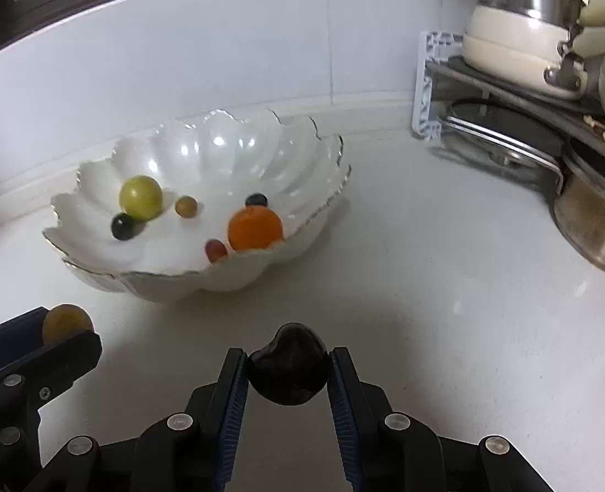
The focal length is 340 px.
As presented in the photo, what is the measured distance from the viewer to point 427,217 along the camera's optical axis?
0.332 metres

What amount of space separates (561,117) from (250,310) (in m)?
0.345

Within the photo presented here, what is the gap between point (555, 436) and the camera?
15.3cm

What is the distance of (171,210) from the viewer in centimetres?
34.3

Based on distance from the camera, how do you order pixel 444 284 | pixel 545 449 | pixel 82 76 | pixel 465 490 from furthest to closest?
pixel 82 76 → pixel 444 284 → pixel 545 449 → pixel 465 490

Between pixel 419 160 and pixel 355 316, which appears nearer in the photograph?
pixel 355 316

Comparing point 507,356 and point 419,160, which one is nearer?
point 507,356

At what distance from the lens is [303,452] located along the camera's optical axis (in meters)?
0.168

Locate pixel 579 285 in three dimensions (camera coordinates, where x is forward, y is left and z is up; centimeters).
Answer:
(25.0, -27.3, -3.4)

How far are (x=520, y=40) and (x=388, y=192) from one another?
0.793ft

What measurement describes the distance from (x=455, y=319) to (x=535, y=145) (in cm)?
25.4

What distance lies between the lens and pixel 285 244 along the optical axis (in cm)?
21.9

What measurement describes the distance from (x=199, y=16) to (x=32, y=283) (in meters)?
0.363

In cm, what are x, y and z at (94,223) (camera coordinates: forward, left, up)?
(29.9, 20.9, 2.5)

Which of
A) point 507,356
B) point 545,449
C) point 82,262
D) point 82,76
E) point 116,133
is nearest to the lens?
point 545,449

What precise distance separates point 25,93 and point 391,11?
0.510 m

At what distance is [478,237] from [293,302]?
0.195 metres

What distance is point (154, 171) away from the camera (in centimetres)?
37.4

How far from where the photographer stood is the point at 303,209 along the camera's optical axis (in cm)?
29.9

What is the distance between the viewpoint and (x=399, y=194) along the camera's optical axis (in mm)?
364

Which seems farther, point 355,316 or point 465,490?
point 355,316

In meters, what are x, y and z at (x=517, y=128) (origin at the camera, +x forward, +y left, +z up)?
(0.426, -0.332, 0.184)

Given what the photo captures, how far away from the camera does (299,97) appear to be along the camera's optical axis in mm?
447
